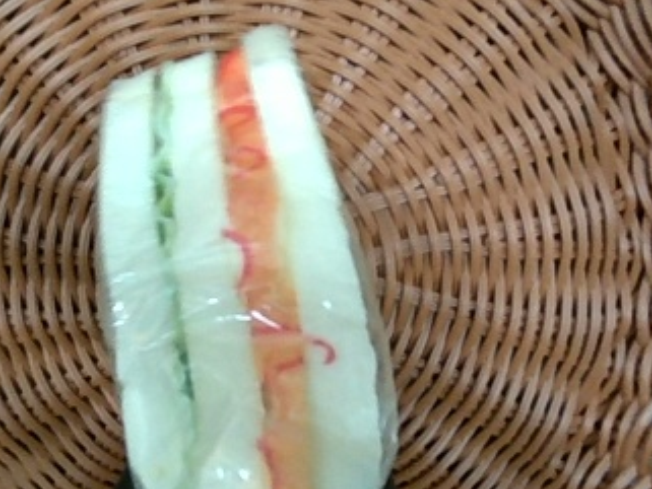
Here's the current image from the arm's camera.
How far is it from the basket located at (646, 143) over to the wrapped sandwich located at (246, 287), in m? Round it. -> About 0.12 m
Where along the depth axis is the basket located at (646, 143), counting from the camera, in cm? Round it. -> About 21 cm
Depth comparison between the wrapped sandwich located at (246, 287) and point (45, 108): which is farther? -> Point (45, 108)
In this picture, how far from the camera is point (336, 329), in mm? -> About 146 mm
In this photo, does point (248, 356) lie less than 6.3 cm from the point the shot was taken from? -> No
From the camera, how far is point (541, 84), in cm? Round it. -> About 21 cm
